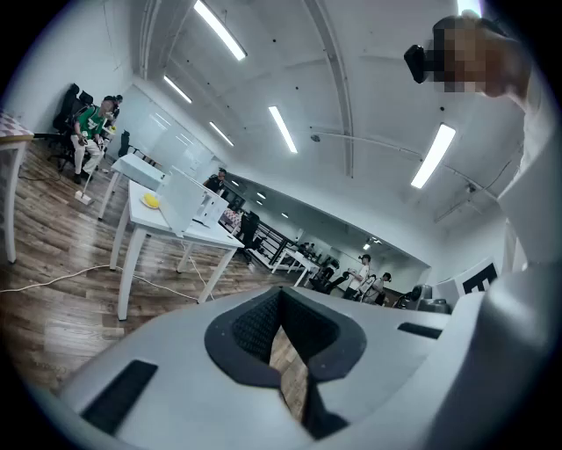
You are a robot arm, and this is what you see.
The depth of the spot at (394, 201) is 2.785 m.
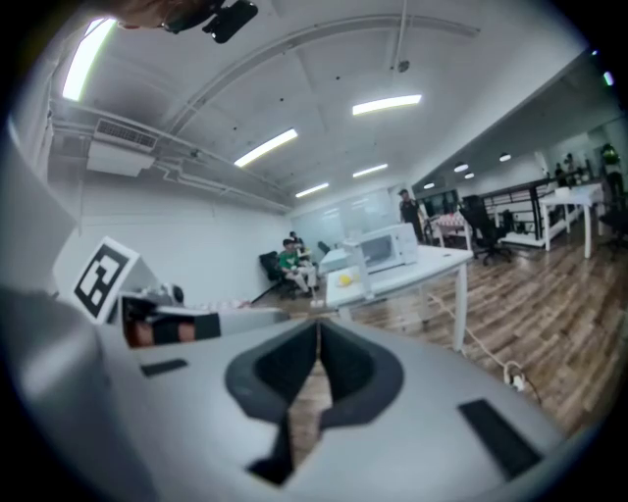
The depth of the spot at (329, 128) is 3.251 m.
